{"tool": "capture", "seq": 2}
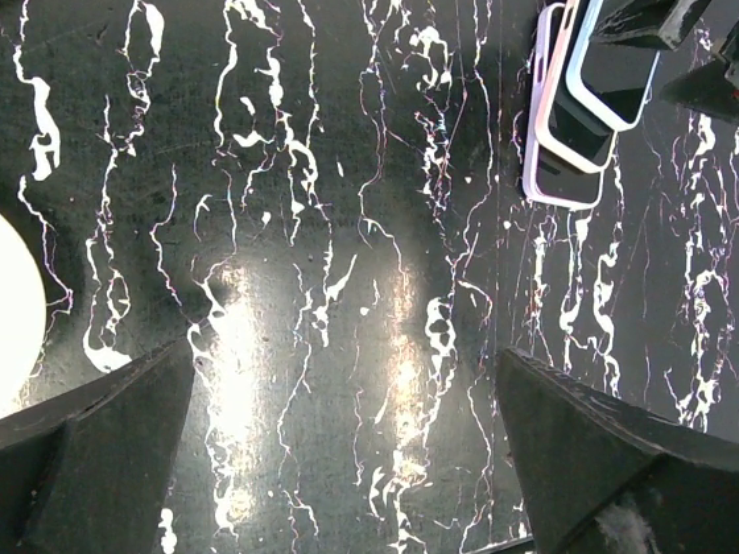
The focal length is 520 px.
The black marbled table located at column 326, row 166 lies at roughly 33.3 centimeters from the camera.
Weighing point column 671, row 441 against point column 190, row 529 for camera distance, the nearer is point column 671, row 441.
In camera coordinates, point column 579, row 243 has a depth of 43.6 centimeters.
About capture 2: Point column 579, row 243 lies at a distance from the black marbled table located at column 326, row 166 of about 23.2 centimeters.
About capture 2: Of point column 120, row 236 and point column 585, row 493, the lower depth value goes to point column 585, row 493.
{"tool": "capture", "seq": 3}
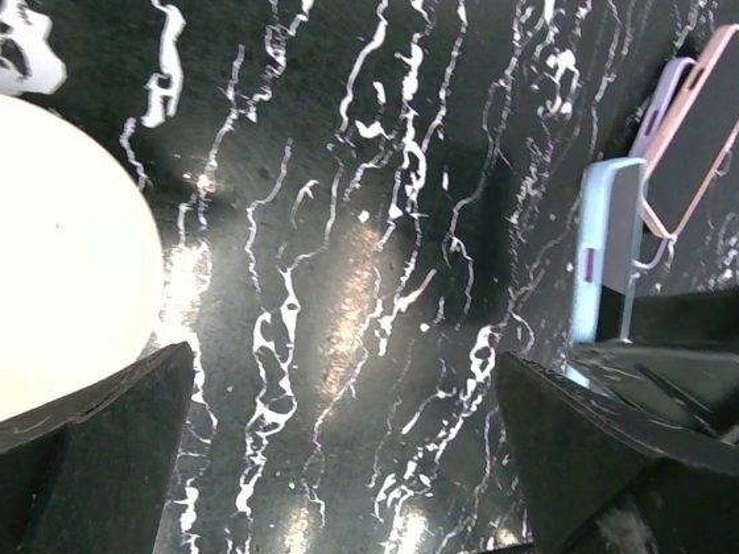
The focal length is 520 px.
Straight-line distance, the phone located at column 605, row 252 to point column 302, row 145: 16.9 centimeters.
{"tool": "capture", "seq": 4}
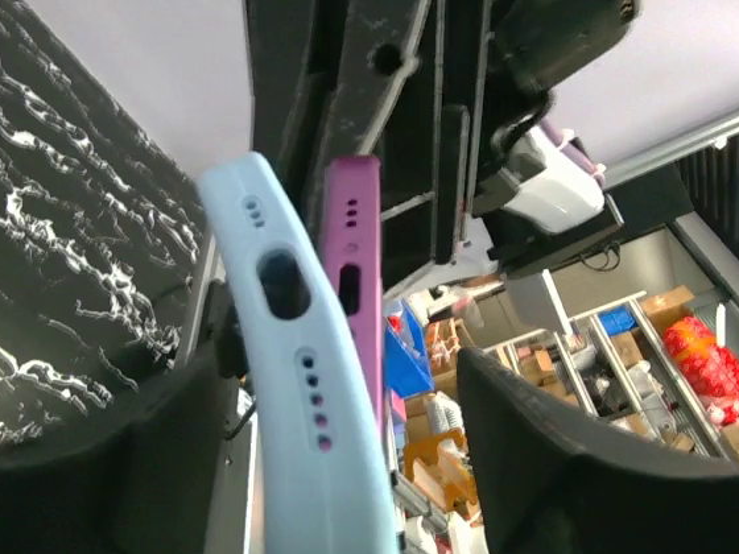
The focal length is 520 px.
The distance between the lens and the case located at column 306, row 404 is 6.9 centimeters.
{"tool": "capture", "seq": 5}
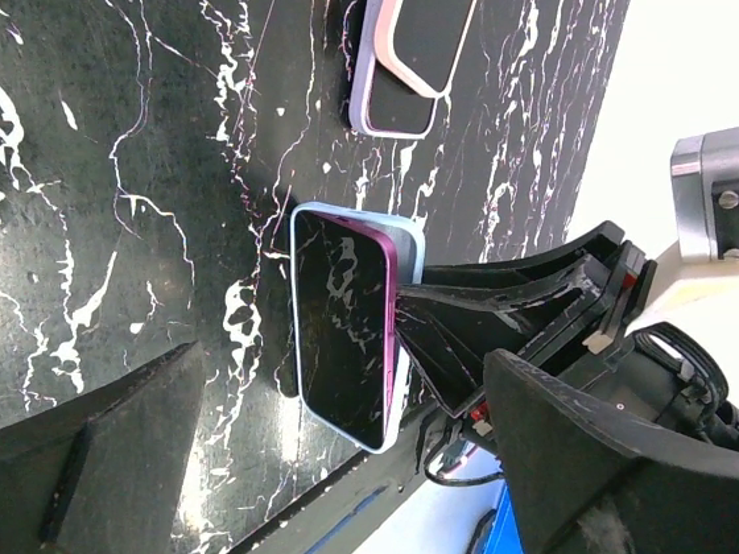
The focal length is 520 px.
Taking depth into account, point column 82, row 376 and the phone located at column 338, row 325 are 13.1 centimeters apart.
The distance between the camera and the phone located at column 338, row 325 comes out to 29.0 centimeters.
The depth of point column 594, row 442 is 8.1 centimeters.
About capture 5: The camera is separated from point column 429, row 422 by 53.7 centimeters.
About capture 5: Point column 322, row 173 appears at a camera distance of 29.7 centimeters.
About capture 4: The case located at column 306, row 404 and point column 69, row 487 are 3.7 centimeters apart.
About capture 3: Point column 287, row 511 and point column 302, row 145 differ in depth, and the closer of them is point column 302, row 145.
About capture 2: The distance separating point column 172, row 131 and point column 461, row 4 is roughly 22.7 centimeters.
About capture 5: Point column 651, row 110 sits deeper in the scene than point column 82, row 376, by 46.2 centimeters.
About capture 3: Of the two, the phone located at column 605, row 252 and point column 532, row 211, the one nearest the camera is the phone located at column 605, row 252.
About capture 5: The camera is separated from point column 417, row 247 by 26.3 centimeters.
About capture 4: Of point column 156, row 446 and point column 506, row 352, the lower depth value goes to point column 156, row 446.
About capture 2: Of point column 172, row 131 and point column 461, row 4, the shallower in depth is point column 172, row 131.
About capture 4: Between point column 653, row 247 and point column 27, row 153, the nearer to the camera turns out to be point column 27, row 153.
